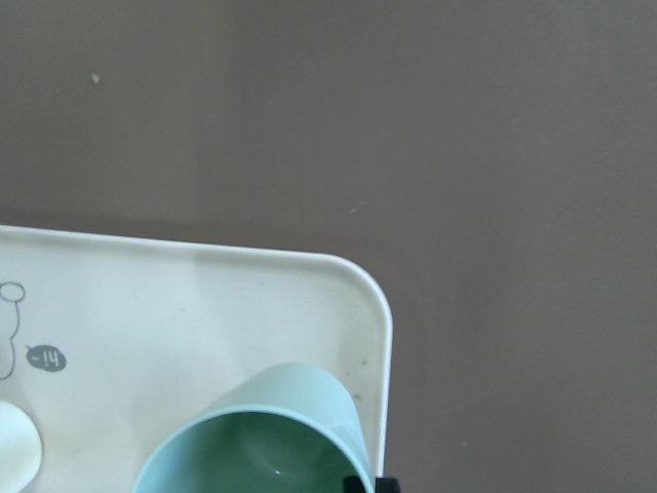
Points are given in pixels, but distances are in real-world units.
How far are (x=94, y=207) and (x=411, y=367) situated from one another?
0.631ft

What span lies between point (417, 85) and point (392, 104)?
0.54 inches

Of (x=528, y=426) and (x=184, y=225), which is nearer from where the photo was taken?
(x=528, y=426)

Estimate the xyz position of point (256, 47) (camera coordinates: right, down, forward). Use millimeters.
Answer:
(-37, -98, 237)

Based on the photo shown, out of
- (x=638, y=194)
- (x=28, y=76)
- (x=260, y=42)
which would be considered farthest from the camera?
(x=28, y=76)

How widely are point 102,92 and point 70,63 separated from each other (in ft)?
0.085

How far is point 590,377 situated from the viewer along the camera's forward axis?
0.710ft

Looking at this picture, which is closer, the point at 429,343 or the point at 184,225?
the point at 429,343

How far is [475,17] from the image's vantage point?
8.37 inches

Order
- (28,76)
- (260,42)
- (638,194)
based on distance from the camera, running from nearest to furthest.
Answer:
1. (638,194)
2. (260,42)
3. (28,76)

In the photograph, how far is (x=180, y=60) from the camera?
24.6 cm

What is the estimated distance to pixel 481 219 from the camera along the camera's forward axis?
0.723 feet

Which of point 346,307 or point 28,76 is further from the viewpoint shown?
point 28,76

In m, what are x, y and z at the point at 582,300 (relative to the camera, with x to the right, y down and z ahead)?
(0.114, 0.025, 0.214)

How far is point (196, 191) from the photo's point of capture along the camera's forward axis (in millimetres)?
251

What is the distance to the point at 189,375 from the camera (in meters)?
0.261

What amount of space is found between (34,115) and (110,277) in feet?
0.336

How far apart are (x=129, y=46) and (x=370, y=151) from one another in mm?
141

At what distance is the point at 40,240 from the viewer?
27.4 centimetres

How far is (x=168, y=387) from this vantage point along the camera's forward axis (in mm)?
265

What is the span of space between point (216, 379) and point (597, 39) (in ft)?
0.805

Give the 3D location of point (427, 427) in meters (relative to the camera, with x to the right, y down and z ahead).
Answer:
(0.048, 0.091, 0.236)

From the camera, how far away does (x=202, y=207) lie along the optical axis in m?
0.251
